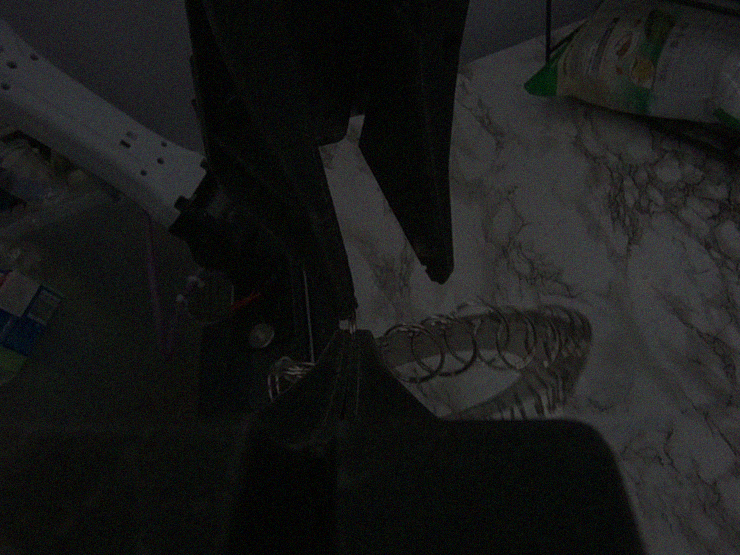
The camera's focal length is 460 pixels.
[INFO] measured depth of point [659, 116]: 17.6 inches
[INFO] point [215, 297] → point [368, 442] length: 21.5 inches
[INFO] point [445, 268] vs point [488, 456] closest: Point [488, 456]
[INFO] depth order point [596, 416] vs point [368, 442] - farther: Point [596, 416]
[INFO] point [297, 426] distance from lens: 2.9 inches
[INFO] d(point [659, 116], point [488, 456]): 20.8 inches
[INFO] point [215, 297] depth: 21.4 inches
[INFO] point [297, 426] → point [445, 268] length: 4.1 inches
